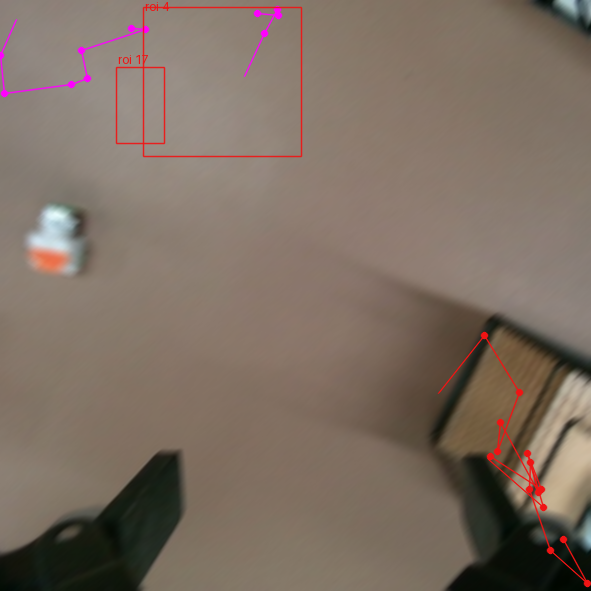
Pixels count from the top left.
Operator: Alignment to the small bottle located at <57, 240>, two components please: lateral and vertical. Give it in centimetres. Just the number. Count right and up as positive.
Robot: [-27.3, 9.4]
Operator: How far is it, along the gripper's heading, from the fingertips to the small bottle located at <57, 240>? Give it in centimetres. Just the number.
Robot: 29.8
